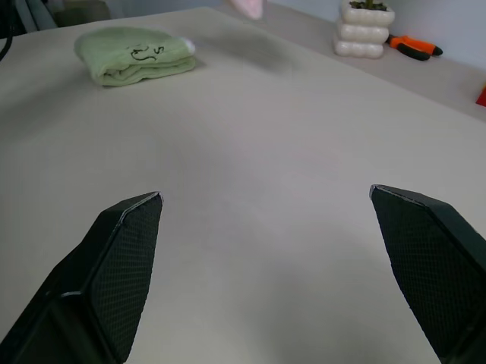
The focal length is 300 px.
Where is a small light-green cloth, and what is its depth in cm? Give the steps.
Location: (120, 56)
Edge pixels: (78, 56), (193, 56)
Apparent size = 193 − 78 = 115 px
Real size ≈ 16.6 cm
Distance = focal length × real size ÷ apparent size = 300 × 16.6 ÷ 115 = 43.3 cm
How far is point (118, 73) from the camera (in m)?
0.42
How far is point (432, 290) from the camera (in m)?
0.07
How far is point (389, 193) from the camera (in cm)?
9.1
